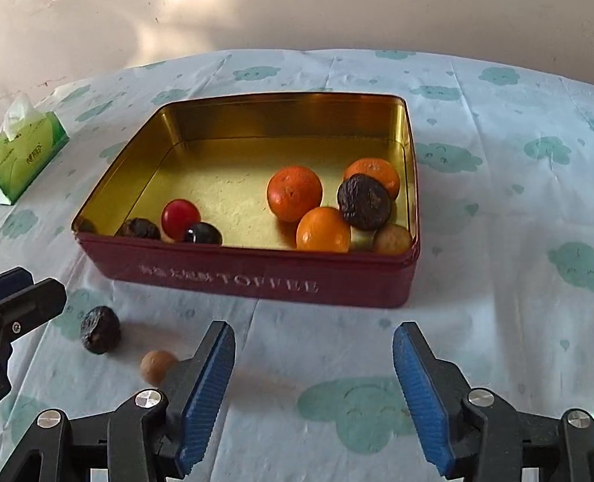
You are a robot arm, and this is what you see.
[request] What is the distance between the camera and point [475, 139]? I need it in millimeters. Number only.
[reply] 306
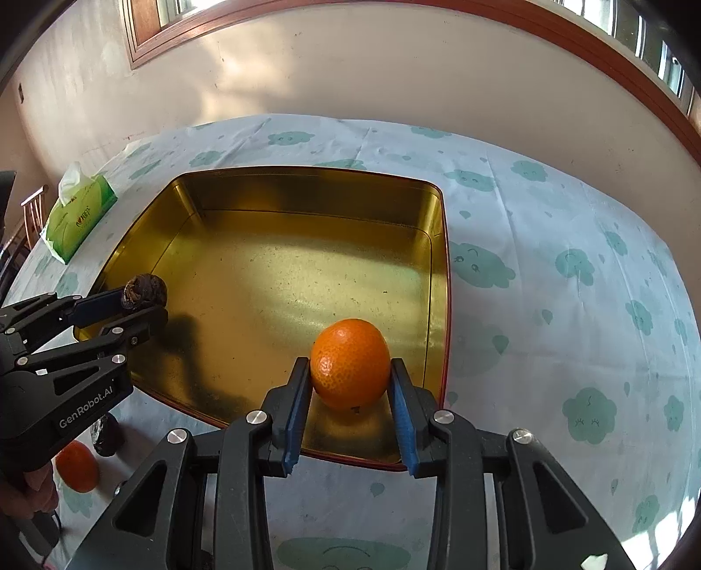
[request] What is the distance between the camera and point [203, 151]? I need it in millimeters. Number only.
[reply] 328
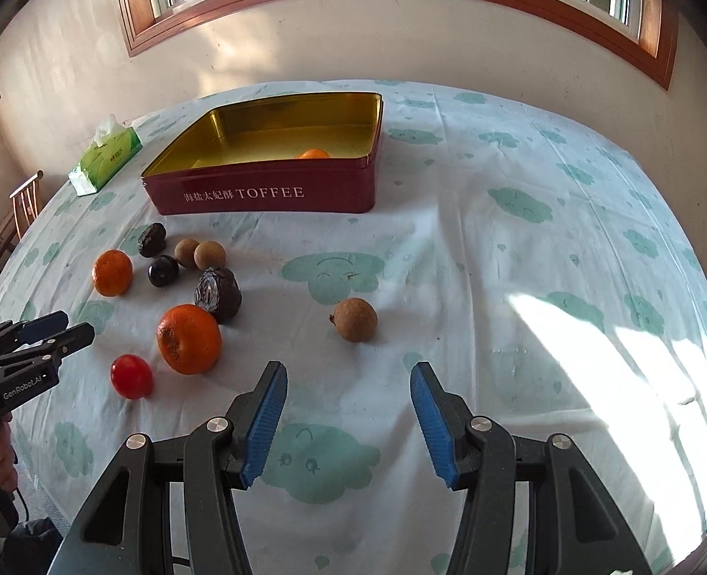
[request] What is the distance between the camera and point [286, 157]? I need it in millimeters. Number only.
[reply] 296
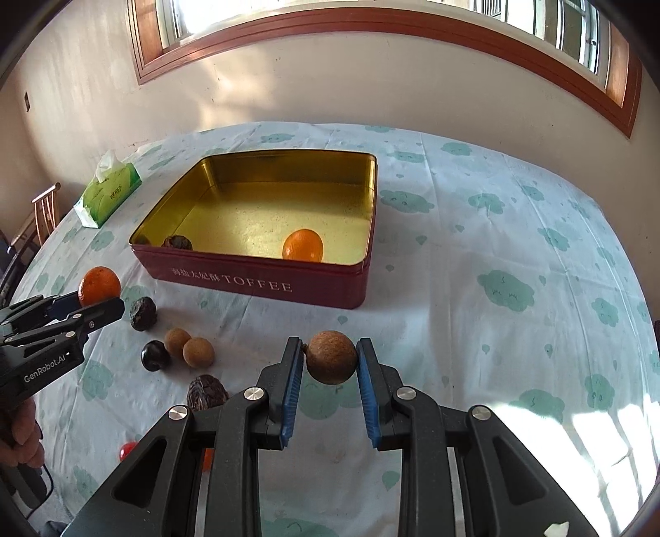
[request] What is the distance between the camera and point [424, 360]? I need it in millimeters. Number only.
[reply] 170
